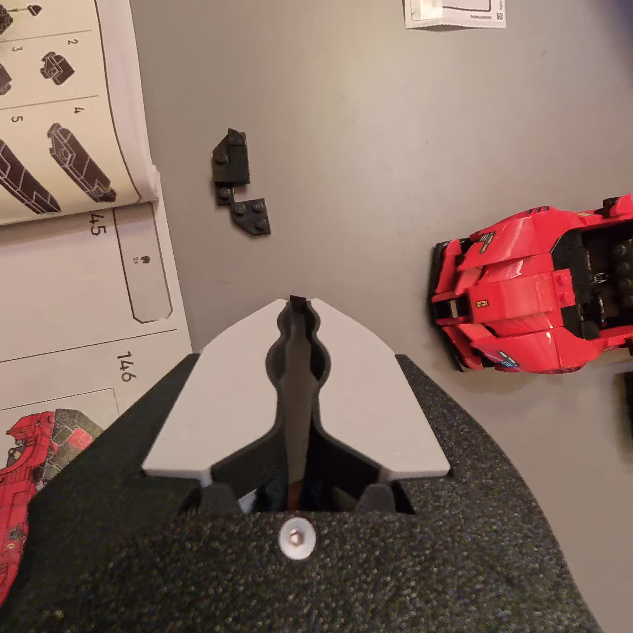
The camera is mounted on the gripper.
the spot at (38, 546) observed depth:
5 cm.
the grey table at pixel (333, 94)–the open booklet at pixel (33, 114) distance:
12 cm.
depth reading for the open booklet at pixel (33, 114):
11 cm.
Euclidean the spot at (345, 447)–the spot at (371, 603):
3 cm.
3D distance between the small black brick assembly at pixel (239, 182) and the spot at (253, 449):
12 cm.
the grey table at pixel (333, 94) vs the spot at (345, 447) nearer:
The spot at (345, 447).
